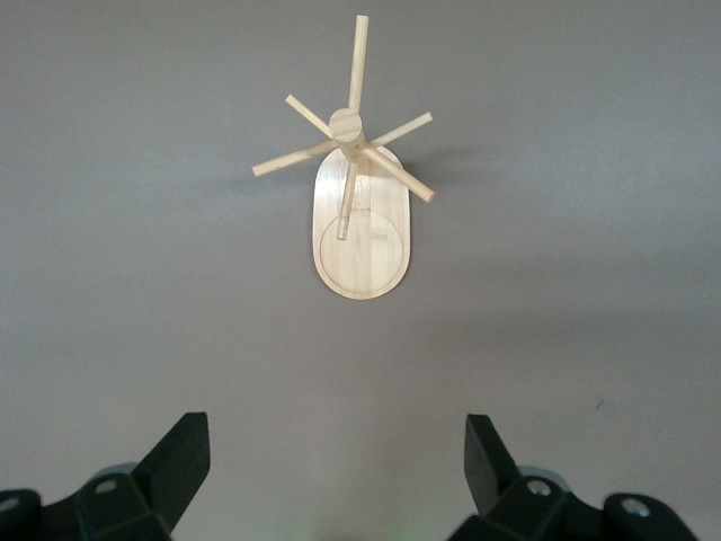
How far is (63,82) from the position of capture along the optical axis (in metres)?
0.608

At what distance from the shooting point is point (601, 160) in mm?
603

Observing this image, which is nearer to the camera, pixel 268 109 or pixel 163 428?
pixel 268 109

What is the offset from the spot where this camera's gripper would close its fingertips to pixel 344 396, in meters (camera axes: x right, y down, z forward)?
(-0.020, 0.120, 0.494)

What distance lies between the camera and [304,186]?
619mm

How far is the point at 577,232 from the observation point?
2.022 ft

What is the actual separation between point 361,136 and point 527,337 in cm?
43.3

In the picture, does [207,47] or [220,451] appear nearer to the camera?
[207,47]

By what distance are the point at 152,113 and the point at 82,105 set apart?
0.330ft

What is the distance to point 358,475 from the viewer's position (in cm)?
67.5

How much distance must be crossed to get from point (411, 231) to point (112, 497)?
550 mm

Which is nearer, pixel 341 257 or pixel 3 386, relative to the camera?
pixel 341 257

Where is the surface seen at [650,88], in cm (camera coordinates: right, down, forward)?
(39.0, -25.4, 58.8)

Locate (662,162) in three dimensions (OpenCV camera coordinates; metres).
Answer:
(0.415, -0.156, 0.600)

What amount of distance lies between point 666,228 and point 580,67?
255 mm

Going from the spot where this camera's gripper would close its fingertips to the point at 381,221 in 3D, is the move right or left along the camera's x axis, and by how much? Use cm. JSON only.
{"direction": "right", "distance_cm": 3.5}

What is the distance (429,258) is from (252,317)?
0.273 metres

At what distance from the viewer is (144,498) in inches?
4.30

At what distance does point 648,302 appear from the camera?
0.626 m

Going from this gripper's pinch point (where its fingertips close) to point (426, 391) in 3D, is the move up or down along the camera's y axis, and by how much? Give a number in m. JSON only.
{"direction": "down", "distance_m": 0.112}

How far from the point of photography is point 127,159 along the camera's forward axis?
2.032 feet

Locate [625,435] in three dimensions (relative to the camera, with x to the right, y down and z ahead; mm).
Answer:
(395, 242, 654)

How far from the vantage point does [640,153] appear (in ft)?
1.968

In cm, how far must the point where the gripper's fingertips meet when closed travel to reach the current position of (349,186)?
33.4

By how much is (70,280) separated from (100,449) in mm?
270
